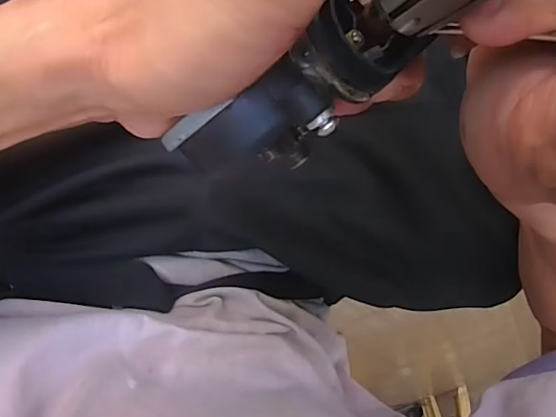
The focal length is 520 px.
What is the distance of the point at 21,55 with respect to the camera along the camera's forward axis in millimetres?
114

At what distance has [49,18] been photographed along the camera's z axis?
115 millimetres

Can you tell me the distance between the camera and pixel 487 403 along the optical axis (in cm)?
30.4

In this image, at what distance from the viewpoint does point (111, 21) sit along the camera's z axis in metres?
0.113

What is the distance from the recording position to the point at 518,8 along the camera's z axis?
102mm

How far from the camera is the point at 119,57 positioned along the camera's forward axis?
113mm

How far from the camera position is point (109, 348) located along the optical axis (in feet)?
0.881
